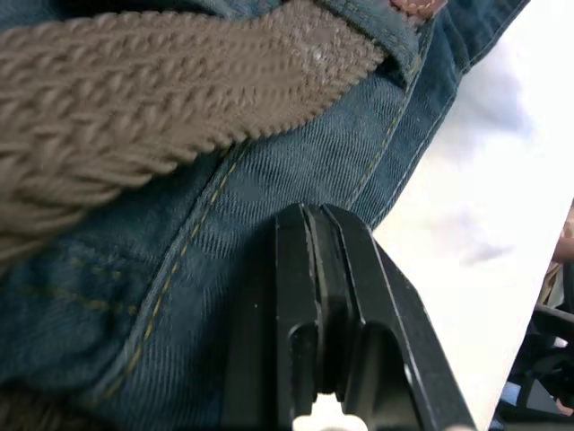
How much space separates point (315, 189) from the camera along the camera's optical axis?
0.10 m

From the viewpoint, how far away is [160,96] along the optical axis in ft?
0.21

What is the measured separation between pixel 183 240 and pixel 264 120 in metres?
0.04

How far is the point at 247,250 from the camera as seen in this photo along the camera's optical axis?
0.09m

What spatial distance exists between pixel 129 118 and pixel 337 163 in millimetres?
61

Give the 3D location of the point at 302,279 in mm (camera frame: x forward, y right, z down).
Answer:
(64, 3, 12)

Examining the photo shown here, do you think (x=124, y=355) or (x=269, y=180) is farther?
(x=269, y=180)

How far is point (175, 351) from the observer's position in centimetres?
7.1

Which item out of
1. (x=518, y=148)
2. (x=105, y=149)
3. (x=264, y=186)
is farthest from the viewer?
(x=518, y=148)

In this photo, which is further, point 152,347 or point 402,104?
point 402,104

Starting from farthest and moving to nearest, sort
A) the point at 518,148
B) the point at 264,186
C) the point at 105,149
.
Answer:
1. the point at 518,148
2. the point at 264,186
3. the point at 105,149

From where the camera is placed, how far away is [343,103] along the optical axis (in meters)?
0.11

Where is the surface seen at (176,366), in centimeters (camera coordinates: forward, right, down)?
(7.1, -2.3, 3.1)

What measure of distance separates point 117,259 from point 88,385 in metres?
0.02

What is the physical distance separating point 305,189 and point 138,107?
0.05 meters

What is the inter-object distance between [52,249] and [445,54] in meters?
0.15

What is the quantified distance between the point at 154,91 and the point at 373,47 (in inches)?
3.07

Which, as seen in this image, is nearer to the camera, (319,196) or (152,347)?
(152,347)

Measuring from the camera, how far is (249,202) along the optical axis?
0.09 meters

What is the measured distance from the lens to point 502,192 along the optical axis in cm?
18.6

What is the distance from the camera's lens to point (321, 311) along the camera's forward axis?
2.36 inches

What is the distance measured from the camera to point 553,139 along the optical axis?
220 millimetres

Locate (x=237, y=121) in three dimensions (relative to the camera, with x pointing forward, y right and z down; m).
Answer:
(0.080, -0.011, -0.021)
